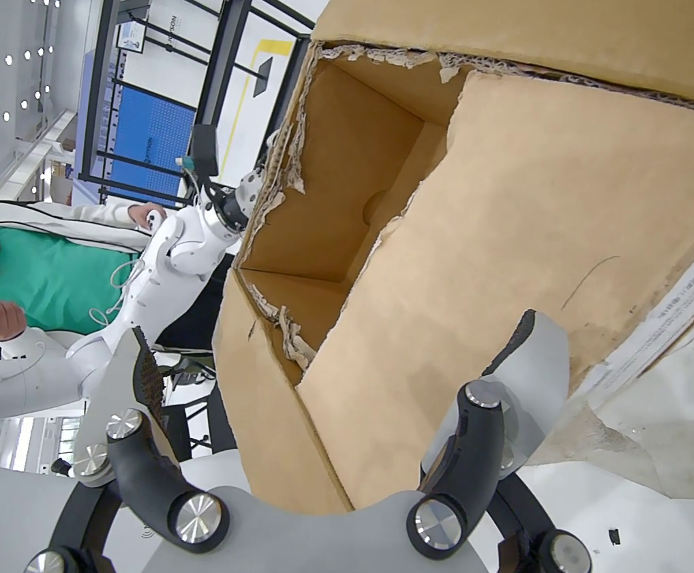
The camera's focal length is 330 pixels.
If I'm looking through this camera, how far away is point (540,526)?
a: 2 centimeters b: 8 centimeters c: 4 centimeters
b
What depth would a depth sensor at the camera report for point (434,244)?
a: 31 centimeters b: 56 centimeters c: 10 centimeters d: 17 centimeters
d
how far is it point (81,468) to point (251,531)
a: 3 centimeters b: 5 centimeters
b
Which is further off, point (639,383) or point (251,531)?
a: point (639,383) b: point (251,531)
a
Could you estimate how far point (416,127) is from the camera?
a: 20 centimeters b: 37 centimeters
b
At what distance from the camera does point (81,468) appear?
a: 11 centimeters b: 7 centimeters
b
